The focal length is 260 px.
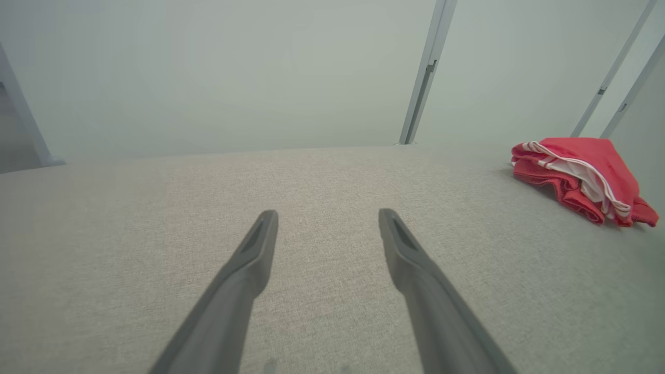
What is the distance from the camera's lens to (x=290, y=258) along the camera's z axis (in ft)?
0.74

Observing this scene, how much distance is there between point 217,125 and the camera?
1.891 ft

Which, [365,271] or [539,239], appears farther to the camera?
[539,239]

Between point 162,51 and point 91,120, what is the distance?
7.62 inches

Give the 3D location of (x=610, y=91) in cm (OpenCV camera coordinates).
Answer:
(104.9, -33.6, 89.7)

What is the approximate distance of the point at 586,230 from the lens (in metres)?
0.32

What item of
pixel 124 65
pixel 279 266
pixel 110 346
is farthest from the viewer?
pixel 124 65

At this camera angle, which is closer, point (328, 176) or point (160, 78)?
point (328, 176)

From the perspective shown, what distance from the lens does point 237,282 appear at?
72mm

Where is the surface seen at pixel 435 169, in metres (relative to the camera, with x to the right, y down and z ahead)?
(0.165, -0.017, 0.404)

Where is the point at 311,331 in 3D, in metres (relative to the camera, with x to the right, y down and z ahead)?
(-0.013, 0.106, 0.178)

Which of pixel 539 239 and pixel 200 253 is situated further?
pixel 539 239

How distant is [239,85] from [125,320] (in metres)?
0.48

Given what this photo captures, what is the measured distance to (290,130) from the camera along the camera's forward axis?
2.126 feet

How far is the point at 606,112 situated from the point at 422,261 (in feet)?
4.48

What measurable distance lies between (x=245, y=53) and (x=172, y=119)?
8.10 inches

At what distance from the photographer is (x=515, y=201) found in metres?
0.35

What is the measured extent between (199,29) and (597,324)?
0.67 m

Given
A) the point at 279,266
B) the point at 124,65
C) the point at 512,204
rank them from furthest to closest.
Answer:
the point at 124,65
the point at 512,204
the point at 279,266

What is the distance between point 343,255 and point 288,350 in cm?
8.9

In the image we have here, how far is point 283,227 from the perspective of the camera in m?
0.26

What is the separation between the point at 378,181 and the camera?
353 millimetres

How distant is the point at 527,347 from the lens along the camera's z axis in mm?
188
